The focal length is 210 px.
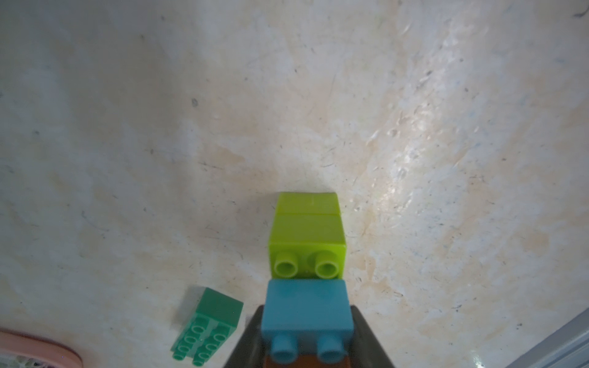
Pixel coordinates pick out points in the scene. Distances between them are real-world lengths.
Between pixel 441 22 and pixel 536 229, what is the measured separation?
0.123 metres

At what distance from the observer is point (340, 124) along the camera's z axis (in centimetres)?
9.0

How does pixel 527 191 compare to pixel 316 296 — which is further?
pixel 527 191

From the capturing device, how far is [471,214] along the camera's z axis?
11.3 centimetres

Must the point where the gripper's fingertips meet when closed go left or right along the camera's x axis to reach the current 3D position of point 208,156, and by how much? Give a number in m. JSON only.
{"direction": "left", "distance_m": 0.045}

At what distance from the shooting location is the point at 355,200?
0.359 ft

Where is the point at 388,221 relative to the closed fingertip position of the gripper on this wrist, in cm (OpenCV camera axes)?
(4.9, -3.6, 2.1)

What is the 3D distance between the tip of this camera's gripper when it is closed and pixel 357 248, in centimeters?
5.1

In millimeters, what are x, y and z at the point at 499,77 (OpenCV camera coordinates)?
(76, -43, 80)

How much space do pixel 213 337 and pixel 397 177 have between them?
0.162 meters

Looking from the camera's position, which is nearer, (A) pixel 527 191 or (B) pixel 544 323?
(A) pixel 527 191

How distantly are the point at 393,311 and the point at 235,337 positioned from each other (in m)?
0.138

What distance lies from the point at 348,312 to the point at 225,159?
8.0 centimetres

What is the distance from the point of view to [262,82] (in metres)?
0.082

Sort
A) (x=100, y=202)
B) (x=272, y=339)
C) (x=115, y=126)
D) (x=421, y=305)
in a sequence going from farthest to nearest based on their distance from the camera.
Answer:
(x=421, y=305) > (x=100, y=202) > (x=115, y=126) > (x=272, y=339)

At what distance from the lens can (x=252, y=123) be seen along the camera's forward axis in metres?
0.090

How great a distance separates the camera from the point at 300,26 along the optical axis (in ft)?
0.239

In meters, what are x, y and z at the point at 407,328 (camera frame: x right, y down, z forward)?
(0.088, 0.105, 0.172)

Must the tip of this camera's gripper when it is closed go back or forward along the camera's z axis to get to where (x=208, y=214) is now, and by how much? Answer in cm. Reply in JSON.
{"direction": "forward", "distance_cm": 2.0}

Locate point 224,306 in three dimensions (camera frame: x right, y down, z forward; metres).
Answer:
(-0.056, 0.076, 0.150)

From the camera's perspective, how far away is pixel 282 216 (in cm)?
9.0

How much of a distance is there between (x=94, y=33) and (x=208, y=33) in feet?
0.136

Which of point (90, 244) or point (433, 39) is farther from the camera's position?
point (90, 244)

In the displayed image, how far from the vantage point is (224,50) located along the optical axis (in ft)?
0.252

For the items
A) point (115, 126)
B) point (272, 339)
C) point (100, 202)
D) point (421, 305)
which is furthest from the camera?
point (421, 305)

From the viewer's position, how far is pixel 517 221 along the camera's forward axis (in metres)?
0.115

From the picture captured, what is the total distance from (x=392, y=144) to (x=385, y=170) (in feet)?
0.040
